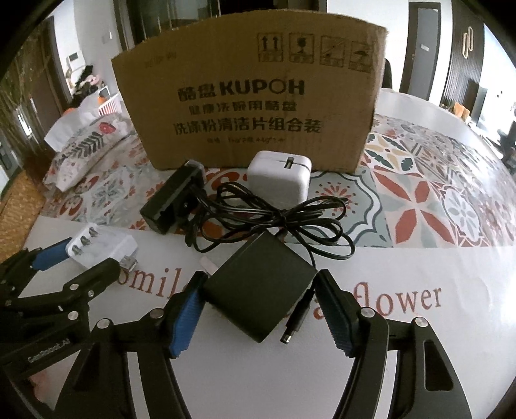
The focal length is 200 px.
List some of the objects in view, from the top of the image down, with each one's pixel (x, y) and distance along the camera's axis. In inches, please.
cardboard box: [222, 91]; 5.0 in
white plastic basket: [113, 105]; 14.3 in
white charger: [282, 180]; 5.0 in
black plug adapter: [173, 203]; 5.8 in
black plug adapter: [256, 288]; 3.8 in

